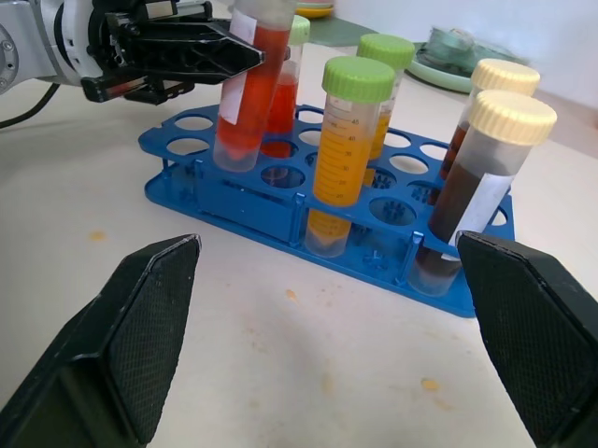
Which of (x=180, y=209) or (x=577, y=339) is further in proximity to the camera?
(x=180, y=209)

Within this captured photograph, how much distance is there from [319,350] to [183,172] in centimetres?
15.4

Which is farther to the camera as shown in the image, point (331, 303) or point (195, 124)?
point (195, 124)

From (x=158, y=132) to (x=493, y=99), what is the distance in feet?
0.67

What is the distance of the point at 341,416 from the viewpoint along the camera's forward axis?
167mm

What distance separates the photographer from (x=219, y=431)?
157 mm

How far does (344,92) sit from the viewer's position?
0.17 m

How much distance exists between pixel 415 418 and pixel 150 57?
0.708 feet

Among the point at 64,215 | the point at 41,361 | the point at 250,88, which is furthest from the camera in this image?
the point at 64,215

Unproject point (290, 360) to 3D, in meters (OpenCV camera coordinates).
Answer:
(-0.002, 0.070, 0.187)

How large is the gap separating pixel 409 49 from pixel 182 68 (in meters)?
0.13

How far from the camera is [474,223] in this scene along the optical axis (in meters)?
0.19

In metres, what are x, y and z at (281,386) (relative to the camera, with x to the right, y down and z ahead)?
(-0.006, 0.079, 0.176)

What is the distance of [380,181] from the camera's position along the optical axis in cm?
25.5

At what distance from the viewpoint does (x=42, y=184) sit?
0.898 feet

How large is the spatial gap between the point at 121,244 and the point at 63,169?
0.10 meters

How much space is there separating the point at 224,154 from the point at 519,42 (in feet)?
1.94

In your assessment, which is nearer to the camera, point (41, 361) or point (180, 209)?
point (41, 361)

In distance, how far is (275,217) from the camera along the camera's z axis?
232 millimetres

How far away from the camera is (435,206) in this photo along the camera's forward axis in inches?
7.97

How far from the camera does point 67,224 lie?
24.6 centimetres

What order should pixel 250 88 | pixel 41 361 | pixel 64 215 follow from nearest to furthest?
1. pixel 41 361
2. pixel 250 88
3. pixel 64 215

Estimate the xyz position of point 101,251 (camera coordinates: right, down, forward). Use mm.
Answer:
(-121, 19, 231)
